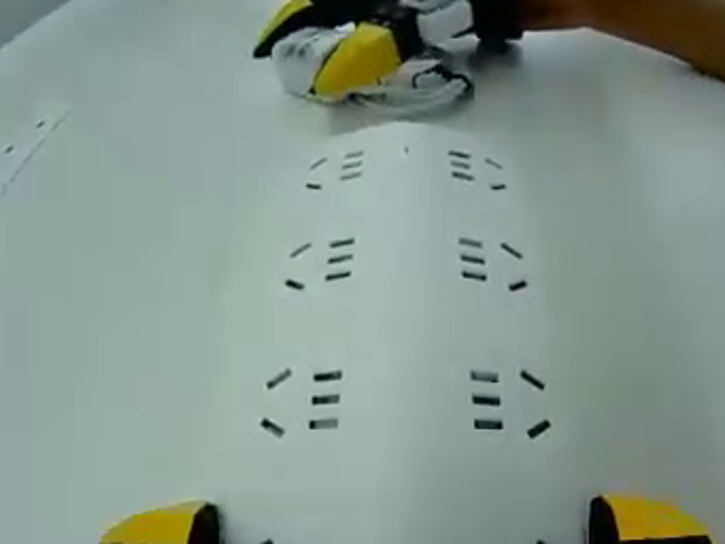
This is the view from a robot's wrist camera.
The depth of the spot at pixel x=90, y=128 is 0.28 meters.
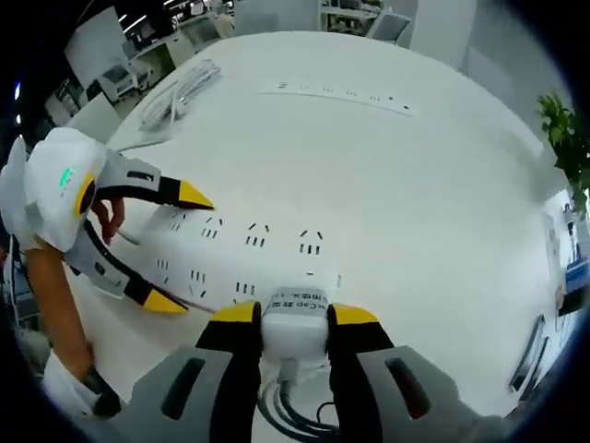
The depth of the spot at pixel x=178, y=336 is 0.15 meters.
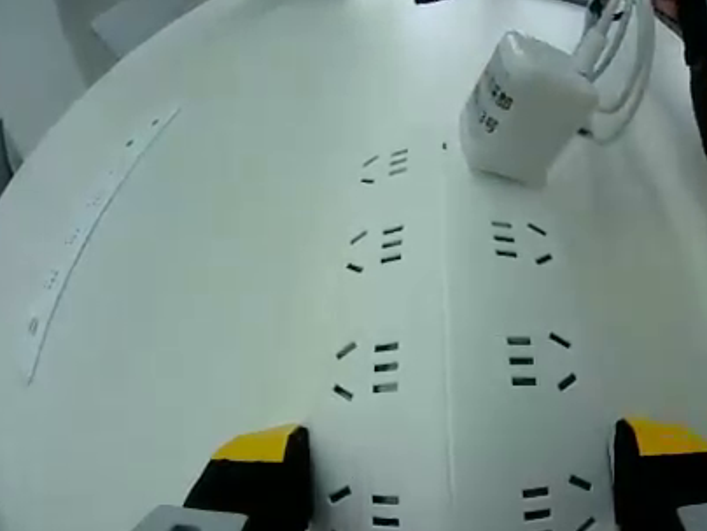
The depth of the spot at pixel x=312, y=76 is 0.30 meters.
